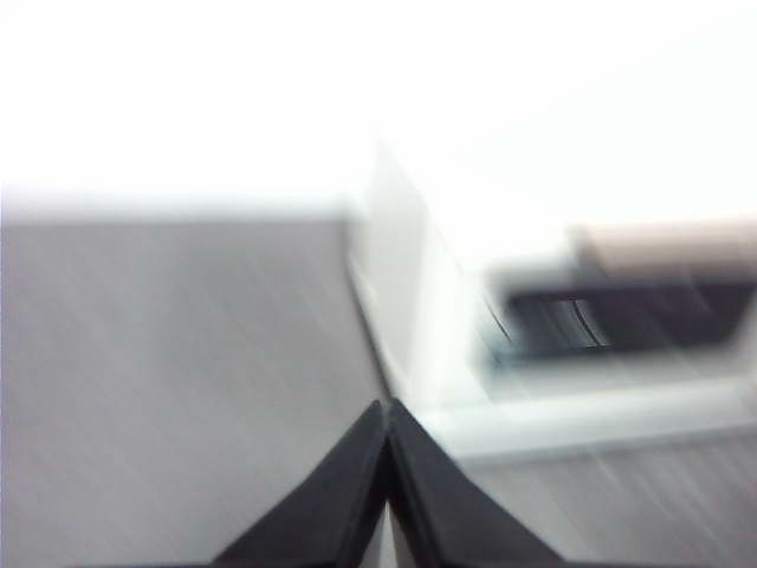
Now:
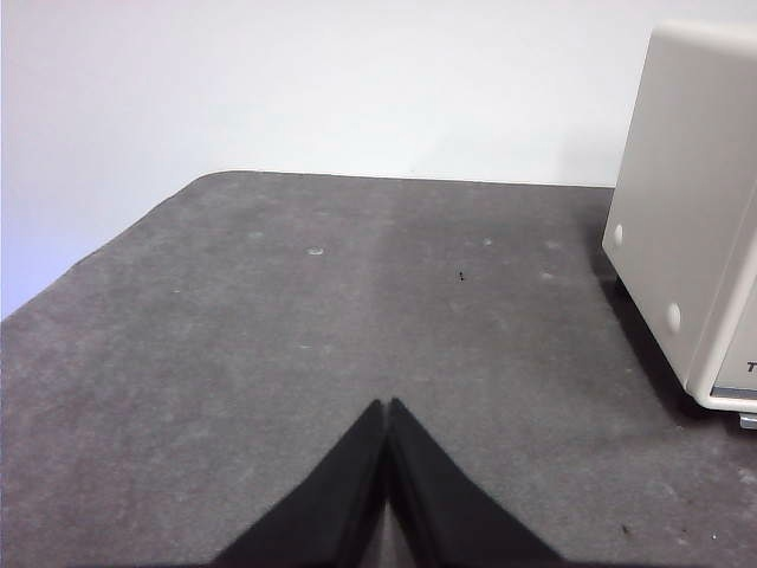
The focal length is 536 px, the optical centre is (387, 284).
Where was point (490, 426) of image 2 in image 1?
[264, 496]
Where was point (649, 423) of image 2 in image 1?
hidden
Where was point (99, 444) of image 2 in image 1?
out of view
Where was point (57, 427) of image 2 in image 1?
out of view
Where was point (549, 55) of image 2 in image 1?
[317, 103]
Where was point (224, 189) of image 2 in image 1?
out of view
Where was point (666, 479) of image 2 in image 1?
hidden
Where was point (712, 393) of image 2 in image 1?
hidden
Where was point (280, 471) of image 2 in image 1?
out of view
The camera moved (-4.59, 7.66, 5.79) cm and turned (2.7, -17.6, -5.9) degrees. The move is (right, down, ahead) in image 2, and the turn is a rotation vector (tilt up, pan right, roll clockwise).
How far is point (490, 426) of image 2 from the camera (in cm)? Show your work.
Same point in image 1: (264, 496)
Lens distortion: small
With the camera's turn undone = (264, 496) rotated by (-2.7, 17.6, 5.9) degrees = (408, 514)
Disparity in y = 514 − 426 = 88 px
Pixels from centre = 514 − 284 = 230 px
Depth = (focal length × move down − pixels from centre × move ahead) ÷ disparity = (536 × 7.66 − 230 × 5.79) ÷ 88 = (4105.76 − 1331.7) ÷ 88 = 2774.06 ÷ 88 = 31.5 cm
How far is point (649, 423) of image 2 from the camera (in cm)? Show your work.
Same point in image 1: hidden, so can't triangulate
Depth ≈ 32.5 cm
